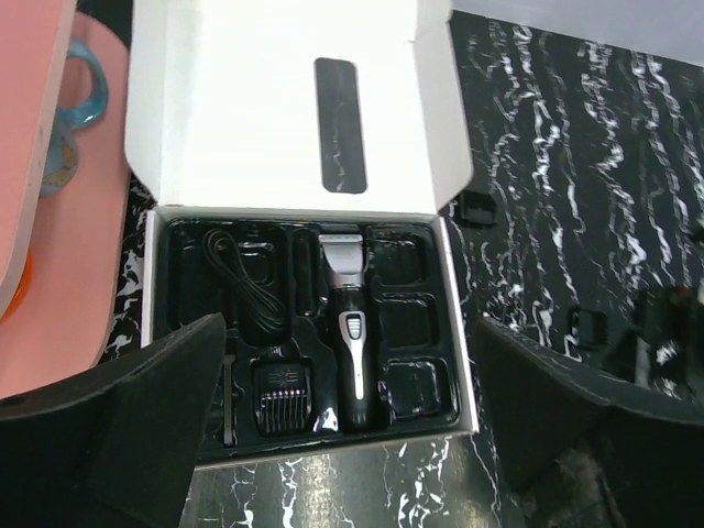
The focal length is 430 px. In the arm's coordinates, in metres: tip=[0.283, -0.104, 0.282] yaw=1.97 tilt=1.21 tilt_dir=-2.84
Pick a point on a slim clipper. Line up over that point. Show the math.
Slim clipper: pixel (343, 250)
Going straight down, the gripper lands at: (276, 374)
Gap right in the image ≈ 0.057 m
Gap up in the image ≈ 0.119 m
Image right, in the arm's axes = (cos(yaw), sin(yaw)) = (cos(1.97), sin(1.97)) = (-0.389, 0.921)
Image up, in the arm's axes = (-sin(yaw), cos(yaw)) = (-0.921, -0.389)
Move = gap right × image right + gap up × image up = 0.057 × (-0.389, 0.921) + 0.119 × (-0.921, -0.389) = (-0.132, 0.006) m
Goal = tip + move = (0.283, -0.104) + (-0.132, 0.006) = (0.151, -0.098) m
Distance to move = √((-0.132)² + 0.006²) = 0.132 m
Lined up to begin with (within 0.02 m)? 0.132 ≥ 0.02, so no
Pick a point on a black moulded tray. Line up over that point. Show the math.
Black moulded tray: pixel (407, 297)
Going straight down, the gripper lands at: (276, 374)
Gap right in the image ≈ 0.120 m
Gap up in the image ≈ 0.078 m
Image right, in the arm's axes = (cos(yaw), sin(yaw)) = (cos(1.97), sin(1.97)) = (-0.389, 0.921)
Image up, in the arm's axes = (-sin(yaw), cos(yaw)) = (-0.921, -0.389)
Move = gap right × image right + gap up × image up = 0.120 × (-0.389, 0.921) + 0.078 × (-0.921, -0.389) = (-0.119, 0.080) m
Goal = tip + move = (0.283, -0.104) + (-0.119, 0.080) = (0.164, -0.024) m
Distance to move = √((-0.119)² + 0.080²) = 0.143 m
Lined up to begin with (within 0.02 m)? 0.143 ≥ 0.02, so no
